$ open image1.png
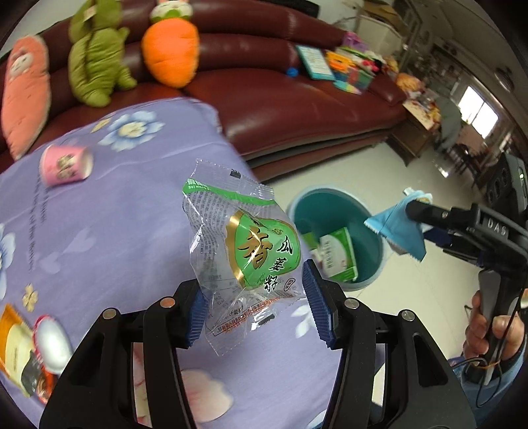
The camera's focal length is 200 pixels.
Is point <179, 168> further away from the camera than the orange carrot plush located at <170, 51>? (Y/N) N
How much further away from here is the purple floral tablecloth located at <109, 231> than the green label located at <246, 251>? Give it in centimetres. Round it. 13 cm
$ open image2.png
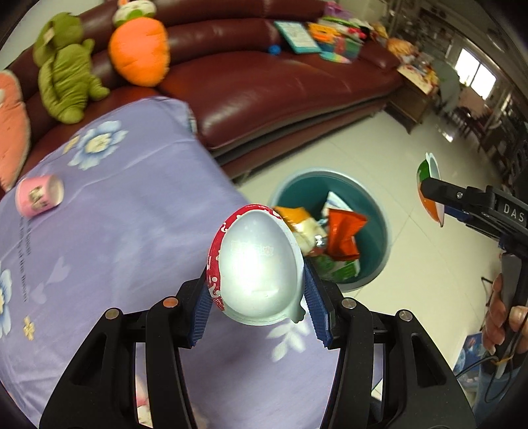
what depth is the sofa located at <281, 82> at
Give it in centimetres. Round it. 57 cm
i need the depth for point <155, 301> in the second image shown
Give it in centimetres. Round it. 18 cm
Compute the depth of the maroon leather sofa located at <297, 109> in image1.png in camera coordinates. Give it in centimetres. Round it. 65 cm
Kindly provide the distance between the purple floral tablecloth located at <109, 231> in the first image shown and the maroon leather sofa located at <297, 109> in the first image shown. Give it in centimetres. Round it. 68 cm
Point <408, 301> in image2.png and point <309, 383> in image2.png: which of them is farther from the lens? Point <408, 301> in image2.png
